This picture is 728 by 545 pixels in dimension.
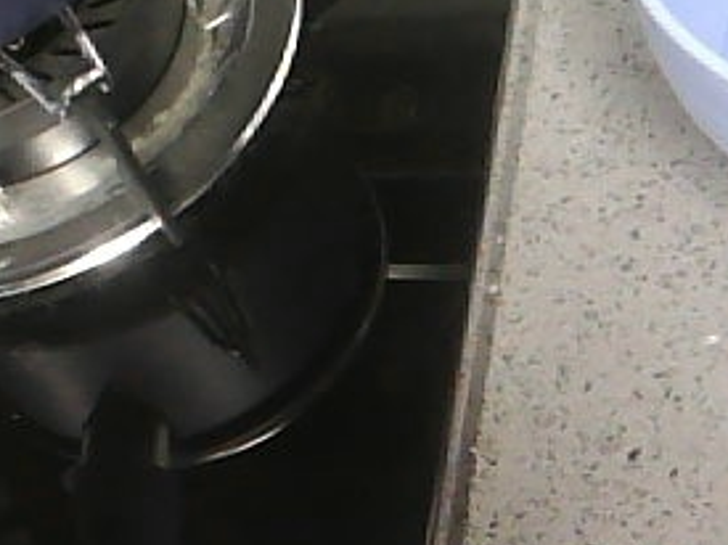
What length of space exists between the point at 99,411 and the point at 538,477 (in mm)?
113

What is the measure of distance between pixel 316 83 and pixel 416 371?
0.336 ft

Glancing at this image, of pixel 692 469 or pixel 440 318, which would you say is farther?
pixel 440 318

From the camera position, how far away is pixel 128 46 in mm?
360

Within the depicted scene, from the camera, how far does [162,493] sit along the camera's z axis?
1.018ft

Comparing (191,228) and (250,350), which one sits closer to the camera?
(250,350)

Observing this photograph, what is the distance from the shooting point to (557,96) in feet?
1.173

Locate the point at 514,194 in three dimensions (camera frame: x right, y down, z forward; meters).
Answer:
(0.039, -0.020, 0.343)

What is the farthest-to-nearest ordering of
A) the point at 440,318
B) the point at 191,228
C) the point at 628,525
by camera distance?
1. the point at 191,228
2. the point at 440,318
3. the point at 628,525

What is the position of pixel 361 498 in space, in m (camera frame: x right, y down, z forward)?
(-0.001, 0.052, 0.298)

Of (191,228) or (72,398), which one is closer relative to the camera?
(72,398)

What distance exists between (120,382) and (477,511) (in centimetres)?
10.0

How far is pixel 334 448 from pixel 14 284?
0.105 m

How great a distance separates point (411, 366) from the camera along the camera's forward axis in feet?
1.034

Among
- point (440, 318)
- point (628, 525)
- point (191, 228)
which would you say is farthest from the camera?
point (191, 228)

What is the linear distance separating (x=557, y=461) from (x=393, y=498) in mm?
39

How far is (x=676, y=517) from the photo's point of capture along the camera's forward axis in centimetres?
28.3

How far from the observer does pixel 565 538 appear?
0.286m

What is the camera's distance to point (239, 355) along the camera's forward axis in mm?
328

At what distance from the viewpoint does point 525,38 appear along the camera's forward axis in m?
0.372

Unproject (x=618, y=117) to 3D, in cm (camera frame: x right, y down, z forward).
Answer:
(6.7, -4.1, 34.9)

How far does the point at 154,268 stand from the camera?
13.78 inches

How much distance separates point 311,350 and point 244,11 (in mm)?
116
